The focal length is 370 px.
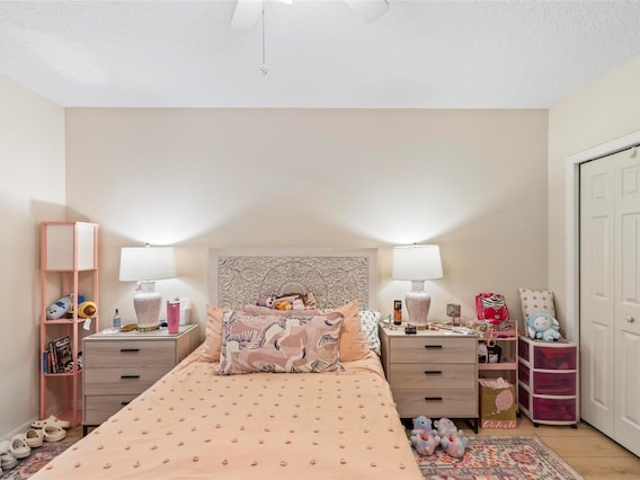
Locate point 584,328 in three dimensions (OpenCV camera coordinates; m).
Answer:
(2.08, 0.69, 2.86)

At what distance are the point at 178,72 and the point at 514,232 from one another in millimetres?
2974

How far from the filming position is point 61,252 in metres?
2.94

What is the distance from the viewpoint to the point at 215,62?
8.14 ft

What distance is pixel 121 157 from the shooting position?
3303 mm

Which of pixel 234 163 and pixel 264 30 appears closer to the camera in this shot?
pixel 264 30

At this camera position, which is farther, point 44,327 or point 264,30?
point 44,327

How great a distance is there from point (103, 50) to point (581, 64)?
3087mm

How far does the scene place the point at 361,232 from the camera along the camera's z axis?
327 cm

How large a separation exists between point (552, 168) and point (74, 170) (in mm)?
4137

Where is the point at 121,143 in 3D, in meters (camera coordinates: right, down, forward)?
(-1.71, -0.83, 3.30)

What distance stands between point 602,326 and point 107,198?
408 centimetres

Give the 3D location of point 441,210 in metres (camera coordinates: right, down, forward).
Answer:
(1.07, -0.26, 3.25)

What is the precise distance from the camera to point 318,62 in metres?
2.46

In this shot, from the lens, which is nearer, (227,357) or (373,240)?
(227,357)

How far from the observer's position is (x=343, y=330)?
267 centimetres

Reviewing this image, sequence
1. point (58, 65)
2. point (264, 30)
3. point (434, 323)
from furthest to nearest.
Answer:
1. point (434, 323)
2. point (58, 65)
3. point (264, 30)

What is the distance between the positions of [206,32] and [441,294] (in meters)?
2.62

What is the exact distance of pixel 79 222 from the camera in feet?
9.95

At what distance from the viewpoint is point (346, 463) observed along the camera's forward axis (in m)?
1.38

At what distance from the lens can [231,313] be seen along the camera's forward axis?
264cm

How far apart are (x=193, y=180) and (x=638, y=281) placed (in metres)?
3.40

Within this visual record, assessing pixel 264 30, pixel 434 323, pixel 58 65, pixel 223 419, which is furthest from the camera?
pixel 434 323
